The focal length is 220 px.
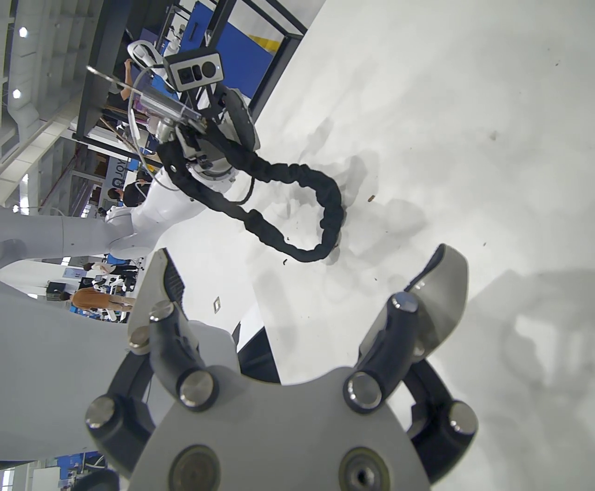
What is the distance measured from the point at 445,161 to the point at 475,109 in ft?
0.199

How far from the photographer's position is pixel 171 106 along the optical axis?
186 millimetres

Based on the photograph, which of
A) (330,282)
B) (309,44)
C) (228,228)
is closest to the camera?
(330,282)

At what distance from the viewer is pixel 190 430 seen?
48 mm

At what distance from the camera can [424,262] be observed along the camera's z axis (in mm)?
228

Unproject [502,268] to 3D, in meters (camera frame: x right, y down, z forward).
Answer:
(0.184, 0.027, 0.178)

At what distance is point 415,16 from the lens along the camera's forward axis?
290mm

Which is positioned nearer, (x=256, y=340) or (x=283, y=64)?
(x=256, y=340)

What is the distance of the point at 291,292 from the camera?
0.372 m

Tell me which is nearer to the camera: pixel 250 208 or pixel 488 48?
pixel 488 48

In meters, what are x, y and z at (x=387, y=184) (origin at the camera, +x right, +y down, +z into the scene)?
(0.125, -0.068, 0.279)

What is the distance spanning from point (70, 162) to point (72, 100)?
1.640 m

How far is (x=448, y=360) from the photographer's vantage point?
0.632 ft

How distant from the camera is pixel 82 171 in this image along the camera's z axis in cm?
526.2

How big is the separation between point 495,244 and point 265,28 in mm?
3765

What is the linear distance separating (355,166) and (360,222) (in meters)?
0.089

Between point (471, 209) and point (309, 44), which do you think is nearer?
point (471, 209)

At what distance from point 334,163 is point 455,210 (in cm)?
19.5

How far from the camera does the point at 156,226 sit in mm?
471

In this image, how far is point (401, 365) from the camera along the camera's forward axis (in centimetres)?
6.1

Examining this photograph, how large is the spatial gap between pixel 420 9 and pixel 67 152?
25.207 feet

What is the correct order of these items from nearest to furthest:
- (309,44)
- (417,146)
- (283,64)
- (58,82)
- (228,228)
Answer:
(417,146) → (309,44) → (283,64) → (228,228) → (58,82)

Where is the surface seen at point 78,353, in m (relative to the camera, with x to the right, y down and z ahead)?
(-0.328, 0.180, 0.320)
